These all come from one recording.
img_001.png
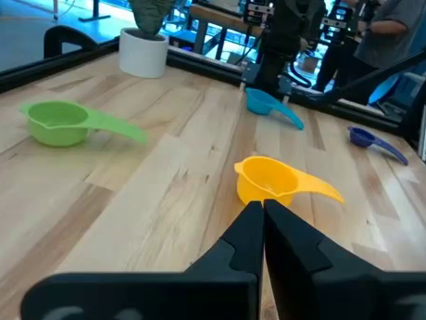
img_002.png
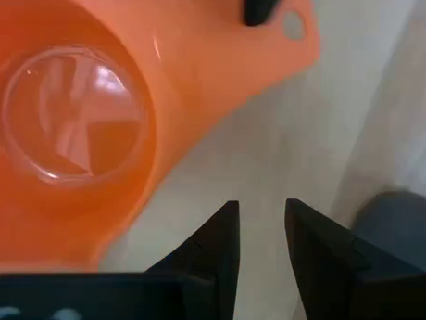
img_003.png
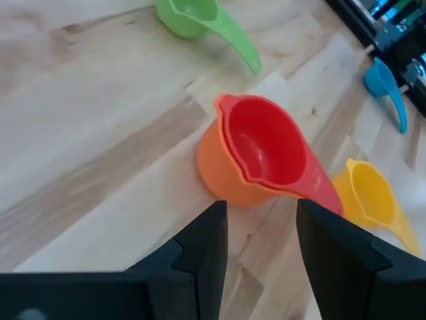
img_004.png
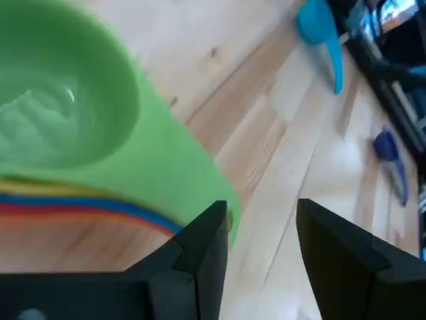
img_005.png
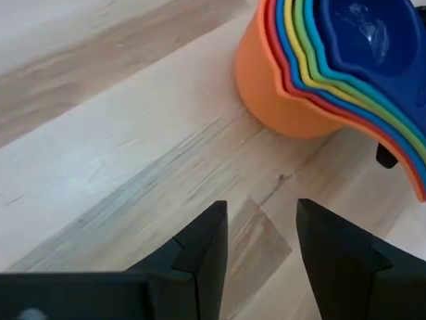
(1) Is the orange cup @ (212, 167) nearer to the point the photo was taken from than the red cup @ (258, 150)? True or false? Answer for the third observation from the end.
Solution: True
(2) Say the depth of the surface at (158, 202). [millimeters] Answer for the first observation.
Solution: Approximately 319 millimeters.
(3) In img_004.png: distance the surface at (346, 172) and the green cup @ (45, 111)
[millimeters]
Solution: roughly 330 millimeters
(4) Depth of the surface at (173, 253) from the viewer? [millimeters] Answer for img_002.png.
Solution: About 68 millimeters from the camera.
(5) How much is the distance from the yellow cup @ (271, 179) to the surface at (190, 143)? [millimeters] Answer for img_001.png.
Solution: I get 142 millimeters.
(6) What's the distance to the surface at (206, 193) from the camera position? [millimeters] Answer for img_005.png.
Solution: The camera is 157 millimeters from the surface at (206, 193).
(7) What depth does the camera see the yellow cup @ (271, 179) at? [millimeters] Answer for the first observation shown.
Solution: About 357 millimeters from the camera.
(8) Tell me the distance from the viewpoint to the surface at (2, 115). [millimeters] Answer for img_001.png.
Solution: That's 390 millimeters.
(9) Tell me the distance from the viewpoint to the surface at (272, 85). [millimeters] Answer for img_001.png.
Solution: Close to 691 millimeters.
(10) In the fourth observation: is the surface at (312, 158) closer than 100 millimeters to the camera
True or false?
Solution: False
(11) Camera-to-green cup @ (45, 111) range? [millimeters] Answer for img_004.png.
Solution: 138 millimeters or so.
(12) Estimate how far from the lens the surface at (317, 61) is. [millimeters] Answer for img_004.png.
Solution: That's 406 millimeters.
